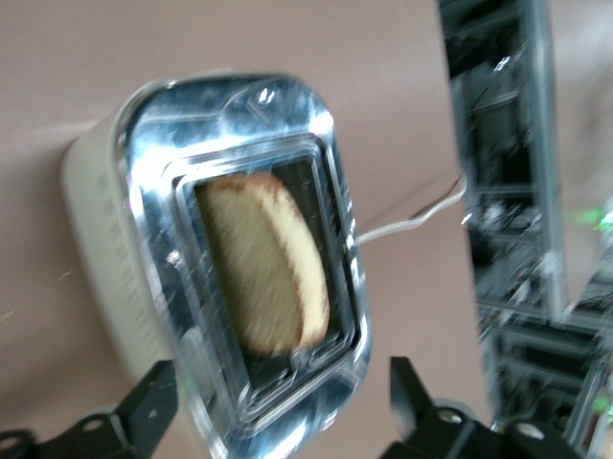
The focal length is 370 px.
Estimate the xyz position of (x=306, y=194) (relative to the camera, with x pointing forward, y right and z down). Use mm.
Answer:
(252, -1, -25)

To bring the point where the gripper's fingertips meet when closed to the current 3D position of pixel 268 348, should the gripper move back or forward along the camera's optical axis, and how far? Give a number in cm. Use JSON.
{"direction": "forward", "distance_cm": 4.6}

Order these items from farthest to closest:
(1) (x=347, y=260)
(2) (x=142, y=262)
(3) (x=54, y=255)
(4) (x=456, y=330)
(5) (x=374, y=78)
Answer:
(4) (x=456, y=330)
(5) (x=374, y=78)
(3) (x=54, y=255)
(1) (x=347, y=260)
(2) (x=142, y=262)

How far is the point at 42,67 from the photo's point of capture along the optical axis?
29.2cm

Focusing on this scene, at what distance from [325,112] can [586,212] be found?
5.267 ft

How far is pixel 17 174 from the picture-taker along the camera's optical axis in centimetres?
28.4

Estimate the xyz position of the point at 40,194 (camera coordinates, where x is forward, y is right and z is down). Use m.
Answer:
(0.294, -0.215, -0.029)

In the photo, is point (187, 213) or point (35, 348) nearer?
point (187, 213)

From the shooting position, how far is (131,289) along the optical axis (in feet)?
0.687

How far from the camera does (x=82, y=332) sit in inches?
12.49

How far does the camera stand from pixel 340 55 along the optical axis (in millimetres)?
512

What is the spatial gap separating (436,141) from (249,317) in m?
0.581

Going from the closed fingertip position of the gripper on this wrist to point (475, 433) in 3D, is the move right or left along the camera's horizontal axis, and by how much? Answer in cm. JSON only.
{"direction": "right", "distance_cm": 5.6}

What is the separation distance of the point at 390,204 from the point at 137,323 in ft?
1.484

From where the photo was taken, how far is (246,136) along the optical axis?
210 millimetres

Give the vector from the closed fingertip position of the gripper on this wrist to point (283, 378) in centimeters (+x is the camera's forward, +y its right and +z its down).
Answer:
(7.8, -0.5, 3.7)

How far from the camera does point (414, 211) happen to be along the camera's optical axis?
64.3 centimetres

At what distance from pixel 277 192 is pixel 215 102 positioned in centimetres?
6.0

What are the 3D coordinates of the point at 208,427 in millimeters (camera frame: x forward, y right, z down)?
(206, -56, 110)

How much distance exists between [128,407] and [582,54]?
68.37 inches

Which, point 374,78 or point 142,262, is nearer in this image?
point 142,262

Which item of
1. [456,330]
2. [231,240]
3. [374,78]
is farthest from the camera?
[456,330]

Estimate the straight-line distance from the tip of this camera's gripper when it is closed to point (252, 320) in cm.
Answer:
5.2

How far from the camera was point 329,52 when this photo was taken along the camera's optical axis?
49.9cm

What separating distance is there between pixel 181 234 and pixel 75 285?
0.612ft

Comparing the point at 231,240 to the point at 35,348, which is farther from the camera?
the point at 35,348

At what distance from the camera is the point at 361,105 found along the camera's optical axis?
0.544 meters
